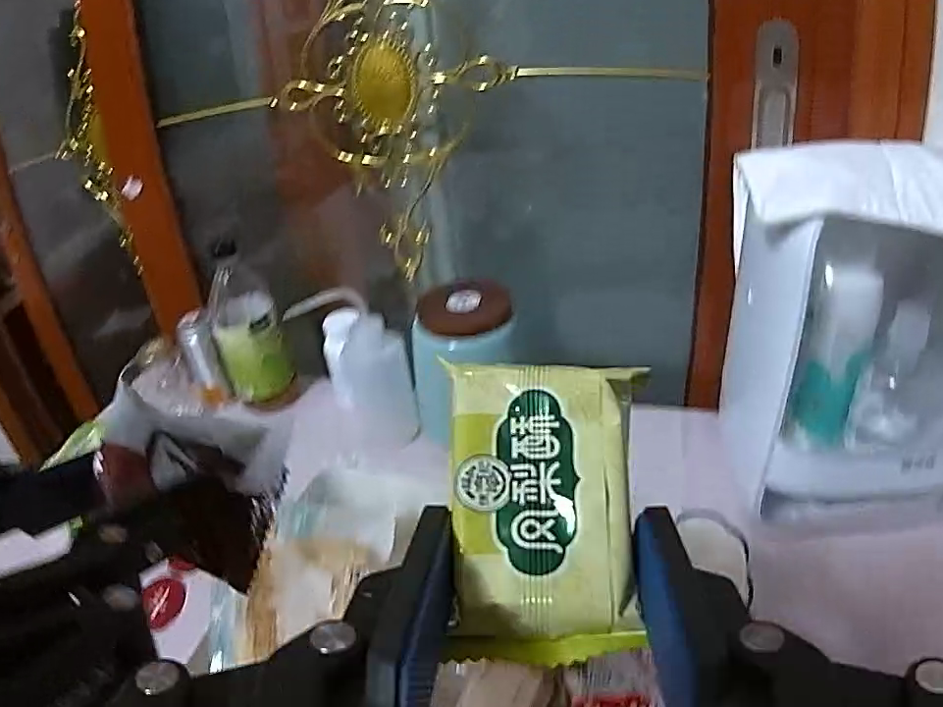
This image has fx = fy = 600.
### If you measured the green snack packet with a tape, what would you get along its longest side?
1) 5.5 centimeters
2) 8.8 centimeters
1

### Width across the green snack packet, please.
1) 12.6 centimeters
2) 24.0 centimeters
3) 3.5 centimeters
4) 6.6 centimeters
3

